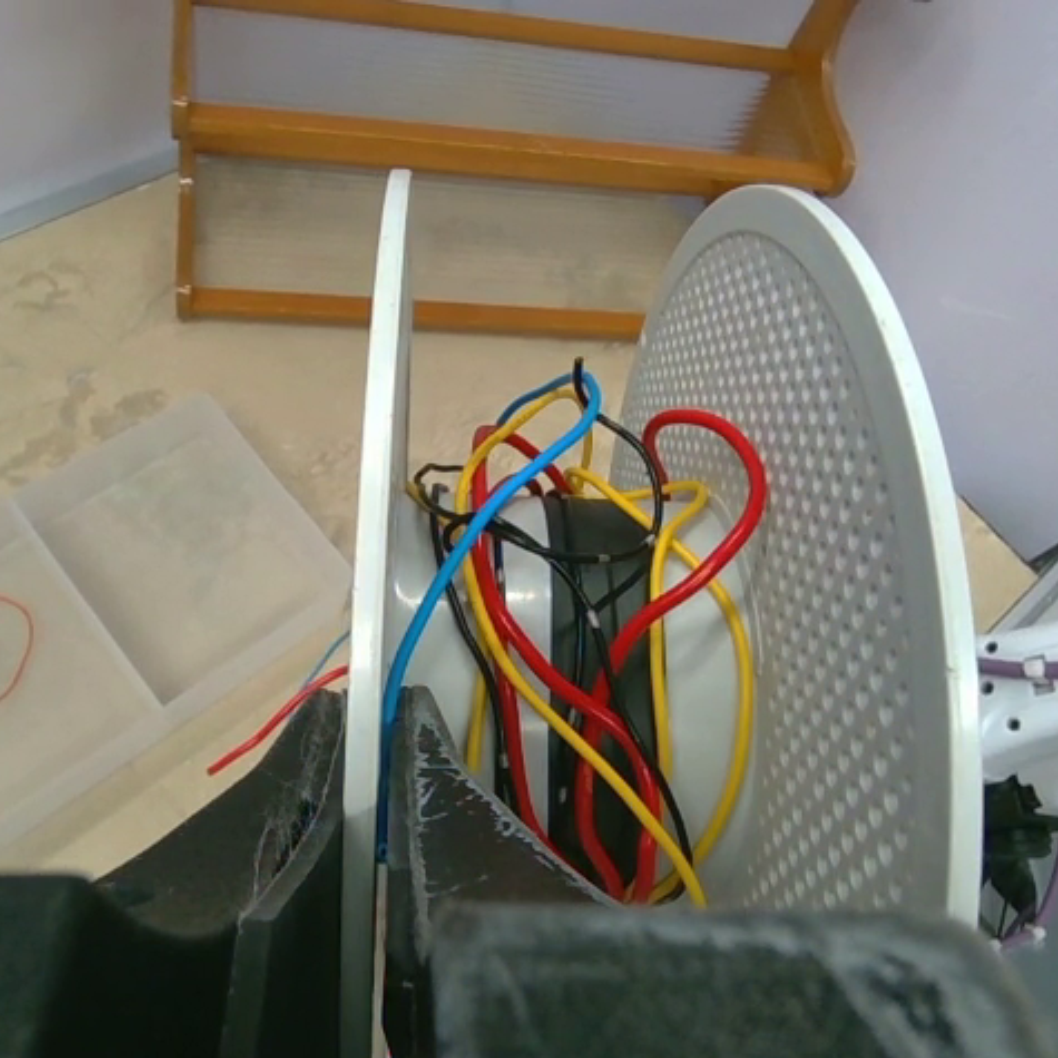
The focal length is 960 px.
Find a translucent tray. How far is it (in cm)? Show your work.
Location: (174, 573)
Edge pixels: (0, 502), (154, 741)
Apparent size = sqrt((154 - 0)^2 + (741 - 502)^2) = 284 px
Physical size ≈ 18.1 cm
Depth = focal length * physical size / apparent size = 960 * 18.1 / 284 = 61.2 cm
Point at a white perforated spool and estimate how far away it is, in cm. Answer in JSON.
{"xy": [771, 346], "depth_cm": 15.1}
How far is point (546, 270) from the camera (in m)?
0.831
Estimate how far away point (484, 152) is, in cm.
66.2
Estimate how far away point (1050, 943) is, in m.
0.647
